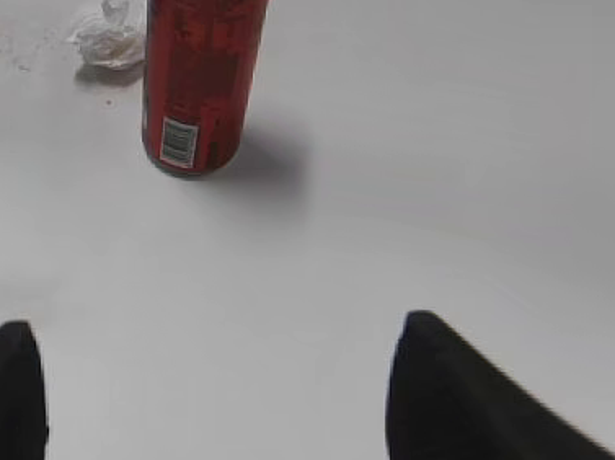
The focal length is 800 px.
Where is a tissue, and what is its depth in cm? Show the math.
Position in the image: (108, 41)
Endpoints: (95, 66), (130, 2)
Apparent span = √((130 - 95)² + (66 - 2)²) = 73 px
Actual span ≈ 4.3 cm
Distance = focal length × actual span / apparent span = 800 × 4.3 / 73 = 47.1 cm
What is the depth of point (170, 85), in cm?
39.2
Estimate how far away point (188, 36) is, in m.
0.364
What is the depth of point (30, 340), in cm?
11.1
